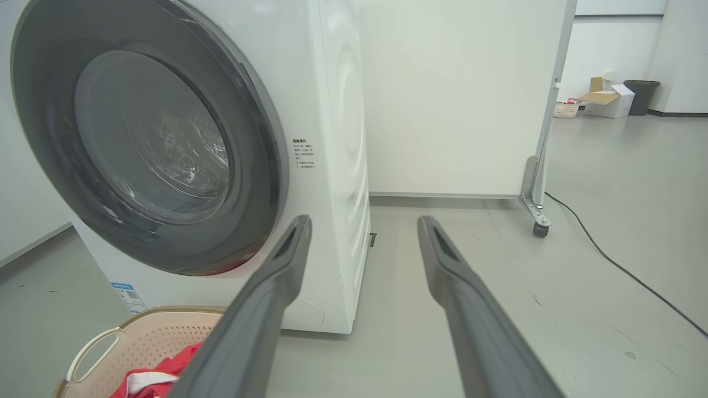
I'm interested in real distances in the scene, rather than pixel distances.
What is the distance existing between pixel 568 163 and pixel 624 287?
1074 mm

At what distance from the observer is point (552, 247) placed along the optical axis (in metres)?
0.89

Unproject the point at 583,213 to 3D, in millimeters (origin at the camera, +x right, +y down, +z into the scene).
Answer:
(929, -33, 1052)

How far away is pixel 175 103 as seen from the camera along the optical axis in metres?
0.41

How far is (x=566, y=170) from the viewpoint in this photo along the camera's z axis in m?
1.43

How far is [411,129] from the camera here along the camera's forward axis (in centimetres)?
99.8

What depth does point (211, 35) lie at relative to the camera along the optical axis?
1.025 feet

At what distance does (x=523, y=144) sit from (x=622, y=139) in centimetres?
157.6

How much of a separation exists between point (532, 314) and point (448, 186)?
571mm

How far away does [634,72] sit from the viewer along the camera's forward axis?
91.66 inches

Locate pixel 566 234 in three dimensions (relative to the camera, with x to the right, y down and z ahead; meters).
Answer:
(0.767, 0.048, 0.945)

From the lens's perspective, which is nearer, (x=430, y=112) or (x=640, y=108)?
(x=430, y=112)

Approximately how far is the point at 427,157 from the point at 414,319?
0.63 metres

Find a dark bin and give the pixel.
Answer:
(640,97)

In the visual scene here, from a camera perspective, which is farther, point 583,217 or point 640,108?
point 640,108

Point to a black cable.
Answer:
(627, 272)

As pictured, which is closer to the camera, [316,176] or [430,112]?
[316,176]

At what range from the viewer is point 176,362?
0.53 metres

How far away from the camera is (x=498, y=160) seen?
1001 millimetres
